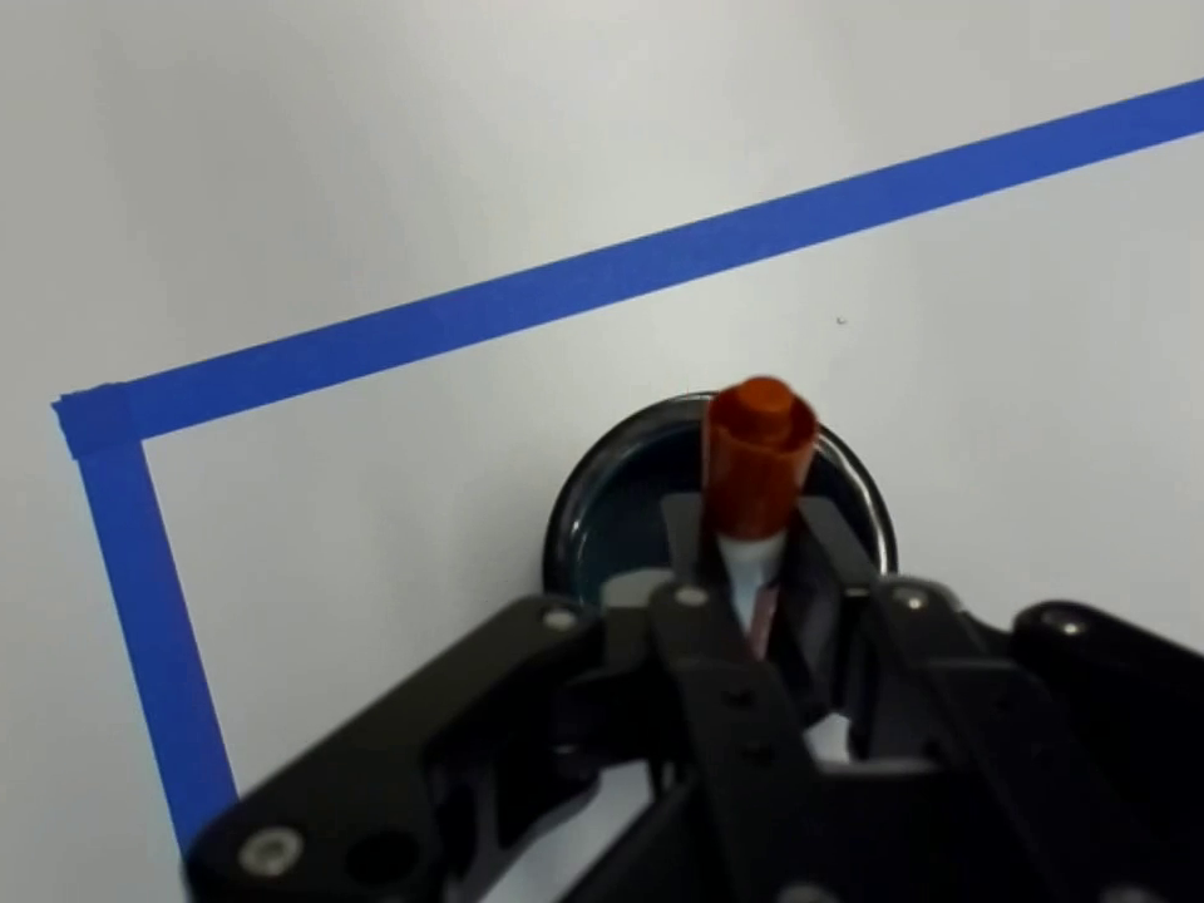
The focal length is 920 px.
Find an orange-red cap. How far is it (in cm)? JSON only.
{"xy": [760, 424], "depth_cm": 14.6}
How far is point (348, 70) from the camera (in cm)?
37.7
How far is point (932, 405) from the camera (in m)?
0.375
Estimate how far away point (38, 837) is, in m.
0.320
